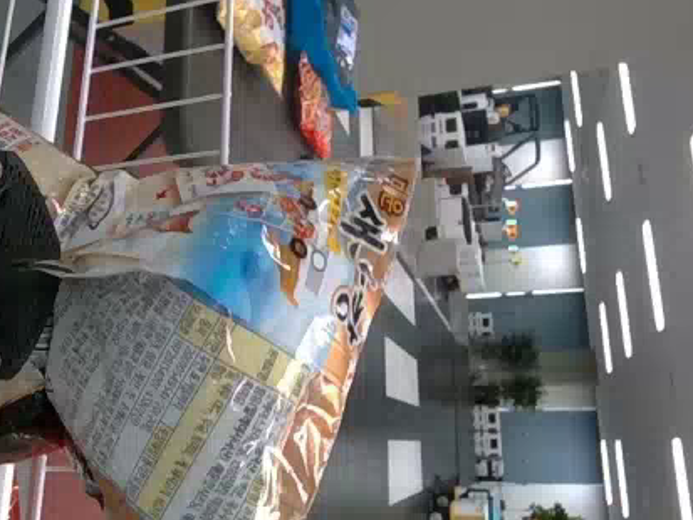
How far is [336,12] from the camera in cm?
144.0

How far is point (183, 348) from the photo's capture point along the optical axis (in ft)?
0.494

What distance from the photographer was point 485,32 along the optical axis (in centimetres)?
187.7

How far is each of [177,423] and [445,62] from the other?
6.504 feet

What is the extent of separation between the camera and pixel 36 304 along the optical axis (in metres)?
0.152

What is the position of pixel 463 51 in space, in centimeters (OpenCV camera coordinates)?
(33.5, -60.6, 195.1)

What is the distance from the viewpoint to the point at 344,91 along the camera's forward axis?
1491 millimetres

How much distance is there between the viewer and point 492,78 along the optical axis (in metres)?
2.053

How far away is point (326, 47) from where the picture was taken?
1.352 m

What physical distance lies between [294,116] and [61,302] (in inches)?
44.59

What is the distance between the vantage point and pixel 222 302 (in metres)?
0.153

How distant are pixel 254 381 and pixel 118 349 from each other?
1.30 inches

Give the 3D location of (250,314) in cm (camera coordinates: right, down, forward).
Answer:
(-2.3, 1.3, 15.8)

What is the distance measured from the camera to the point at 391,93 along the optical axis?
2131 mm

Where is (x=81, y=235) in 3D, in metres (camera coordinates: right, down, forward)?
(-0.070, -0.007, 0.170)
